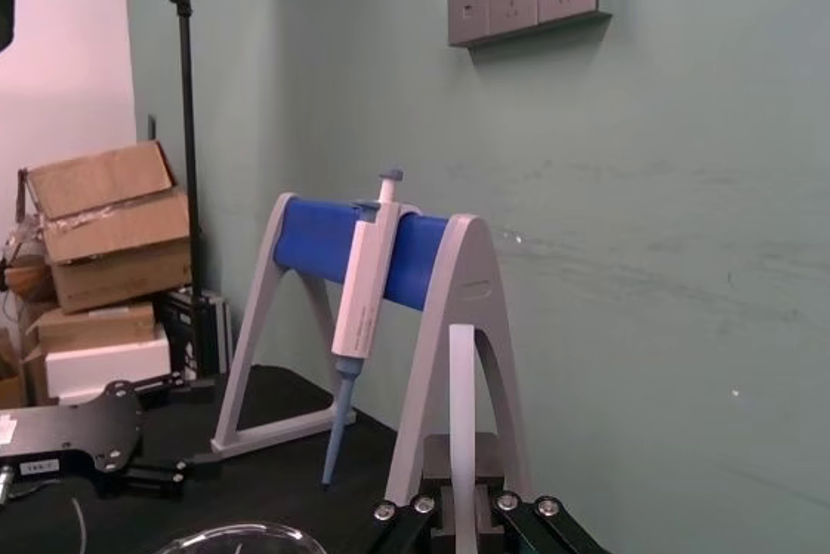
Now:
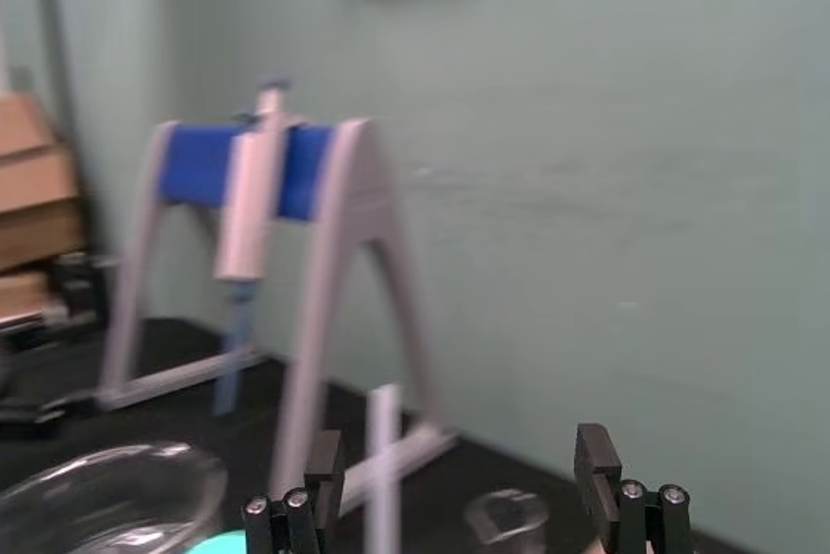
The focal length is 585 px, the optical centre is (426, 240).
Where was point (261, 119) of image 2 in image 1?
[375, 208]
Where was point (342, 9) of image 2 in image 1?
[446, 80]
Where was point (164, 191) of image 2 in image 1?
[280, 258]
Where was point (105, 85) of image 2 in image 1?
[223, 136]
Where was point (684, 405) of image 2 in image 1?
[791, 507]
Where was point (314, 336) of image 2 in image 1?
[417, 420]
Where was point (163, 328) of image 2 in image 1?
[266, 377]
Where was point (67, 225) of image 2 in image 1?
[179, 263]
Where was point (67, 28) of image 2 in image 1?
[194, 85]
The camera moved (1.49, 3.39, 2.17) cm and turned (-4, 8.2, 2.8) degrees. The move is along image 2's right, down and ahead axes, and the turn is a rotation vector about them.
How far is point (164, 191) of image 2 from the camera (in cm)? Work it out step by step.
Same point in image 1: (280, 258)
Lens distortion: small
Corrected for the turn = (280, 258) rotated by (4, -8.2, -2.8) degrees = (187, 227)
Shift in y = 227 - 191 = 36 px
Pixels from centre = 227 - 240 = -13 px
Depth = (focal length × move down - pixels from centre × move ahead) / shift = (585 × 3.39 - (-13) × 2.17) / 36 = (1983.15 - (-28.21)) / 36 = 2011.36 / 36 = 55.9 cm
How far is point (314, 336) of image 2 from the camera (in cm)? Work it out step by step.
Same point in image 1: (417, 420)
Lens distortion: small
Corrected for the turn = (417, 420) rotated by (4, -8.2, -2.8) degrees = (341, 380)
Shift in y = 380 - 336 = 44 px
Pixels from centre = 380 - 240 = 140 px
Depth = (focal length × move down - pixels from centre × move ahead) / shift = (585 × 3.39 - 140 × 2.17) / 44 = (1983.15 - 303.8) / 44 = 1679.35 / 44 = 38.2 cm
